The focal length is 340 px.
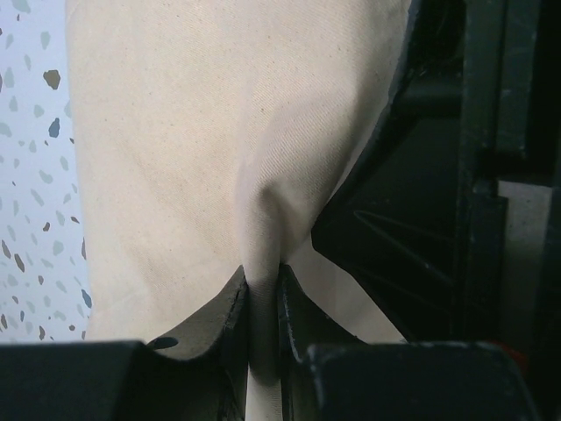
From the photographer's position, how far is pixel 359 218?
108 mm

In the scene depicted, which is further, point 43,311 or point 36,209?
point 43,311

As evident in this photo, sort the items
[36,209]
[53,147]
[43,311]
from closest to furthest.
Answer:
[53,147], [36,209], [43,311]

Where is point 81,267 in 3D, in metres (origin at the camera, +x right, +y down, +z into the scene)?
(-0.184, 0.049, 0.305)

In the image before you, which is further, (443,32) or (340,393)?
(443,32)

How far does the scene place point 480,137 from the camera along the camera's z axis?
0.175 ft

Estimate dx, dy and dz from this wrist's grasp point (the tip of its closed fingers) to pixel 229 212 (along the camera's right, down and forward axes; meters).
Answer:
(-0.017, -0.025, 0.000)

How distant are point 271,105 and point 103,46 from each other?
0.346 feet

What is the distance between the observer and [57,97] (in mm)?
265

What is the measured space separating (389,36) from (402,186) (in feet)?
0.165

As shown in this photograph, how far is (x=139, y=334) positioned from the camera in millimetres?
186

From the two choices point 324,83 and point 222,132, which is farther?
point 222,132

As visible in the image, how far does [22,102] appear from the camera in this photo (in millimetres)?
285

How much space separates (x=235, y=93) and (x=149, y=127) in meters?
0.049

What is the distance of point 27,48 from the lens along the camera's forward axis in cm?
26.6

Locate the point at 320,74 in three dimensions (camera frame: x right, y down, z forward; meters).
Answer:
(0.012, -0.048, 0.117)

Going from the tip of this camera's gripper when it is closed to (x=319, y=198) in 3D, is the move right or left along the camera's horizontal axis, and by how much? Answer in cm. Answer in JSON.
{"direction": "right", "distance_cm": 2.0}

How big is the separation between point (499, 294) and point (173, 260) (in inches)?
5.62

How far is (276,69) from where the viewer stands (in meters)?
0.127

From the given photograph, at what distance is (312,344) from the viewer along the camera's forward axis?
70 mm

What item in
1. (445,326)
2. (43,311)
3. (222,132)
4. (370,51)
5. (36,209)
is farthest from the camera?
(43,311)

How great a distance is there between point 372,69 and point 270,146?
1.69 inches

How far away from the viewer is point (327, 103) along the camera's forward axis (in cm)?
11.7

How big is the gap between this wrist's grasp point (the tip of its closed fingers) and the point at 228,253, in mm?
21

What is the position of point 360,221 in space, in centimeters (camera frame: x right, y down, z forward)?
(2.3, 0.3, 10.8)

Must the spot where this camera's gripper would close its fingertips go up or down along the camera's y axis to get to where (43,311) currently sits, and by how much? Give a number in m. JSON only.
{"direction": "down", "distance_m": 0.078}

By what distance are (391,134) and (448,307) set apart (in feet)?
0.151
